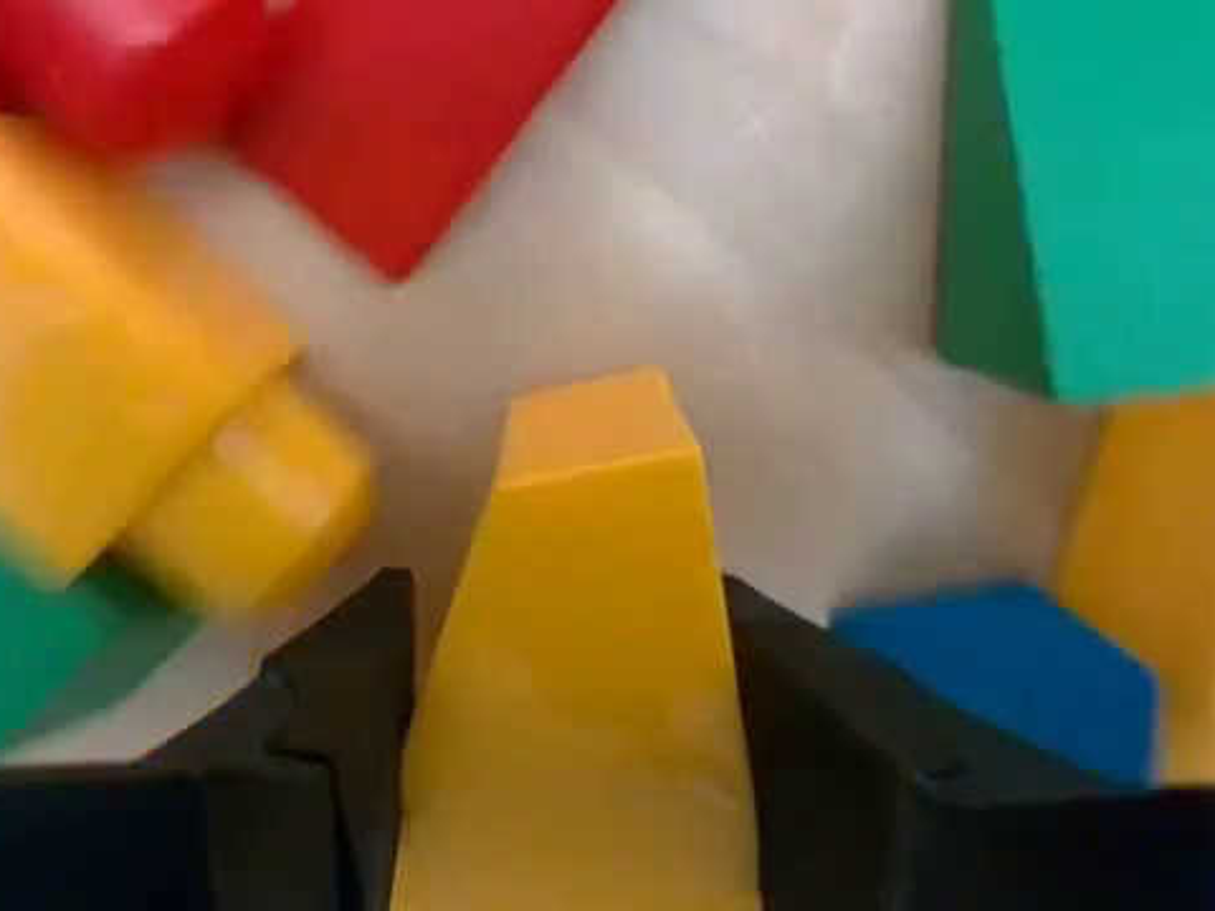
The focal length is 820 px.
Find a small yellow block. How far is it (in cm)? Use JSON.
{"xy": [264, 507], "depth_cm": 9.2}
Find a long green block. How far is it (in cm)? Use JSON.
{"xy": [1117, 294], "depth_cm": 8.5}
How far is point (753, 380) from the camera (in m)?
0.114
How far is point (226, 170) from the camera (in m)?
0.105
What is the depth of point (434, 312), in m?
0.111
